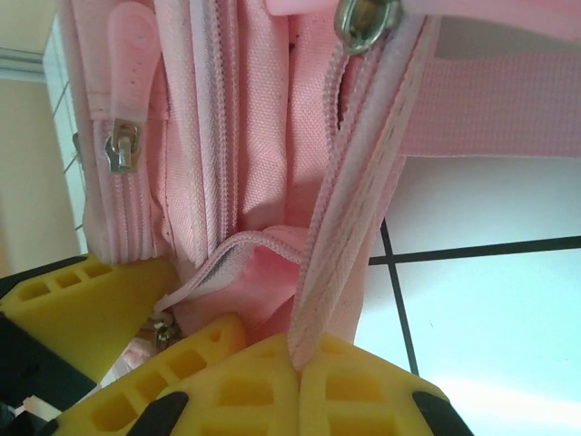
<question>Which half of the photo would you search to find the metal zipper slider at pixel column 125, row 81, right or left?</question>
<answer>Left</answer>
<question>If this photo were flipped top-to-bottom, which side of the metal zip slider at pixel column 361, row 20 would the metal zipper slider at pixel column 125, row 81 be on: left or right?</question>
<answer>Left</answer>
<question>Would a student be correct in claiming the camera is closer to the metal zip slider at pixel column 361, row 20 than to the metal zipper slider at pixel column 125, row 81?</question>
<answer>Yes</answer>
